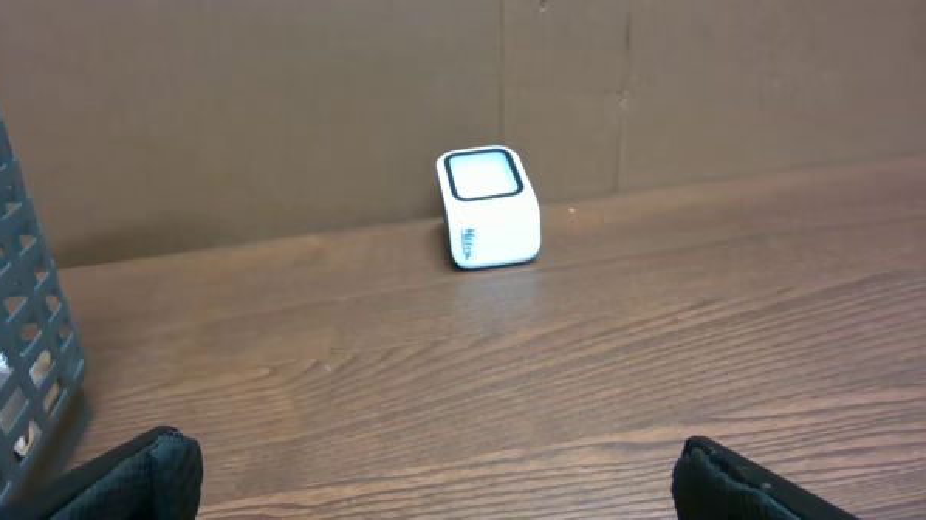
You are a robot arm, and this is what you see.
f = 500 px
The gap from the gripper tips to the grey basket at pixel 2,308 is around 11.3 in.
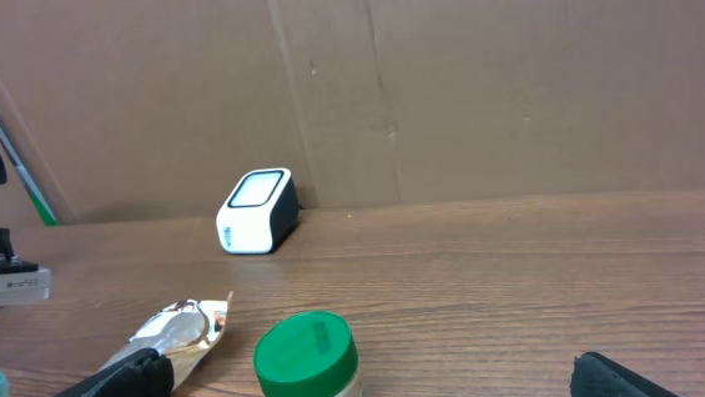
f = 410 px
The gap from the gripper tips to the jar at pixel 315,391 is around 6.5 in.
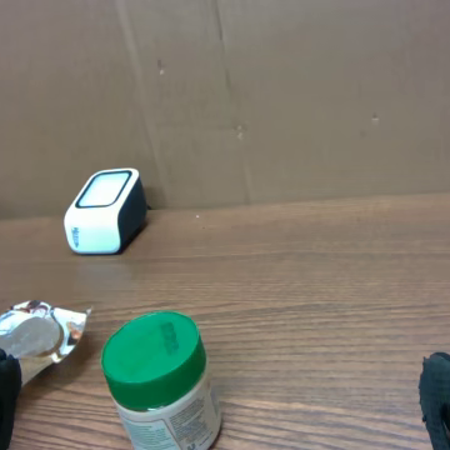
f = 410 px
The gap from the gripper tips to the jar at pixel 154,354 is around 6.9 in.
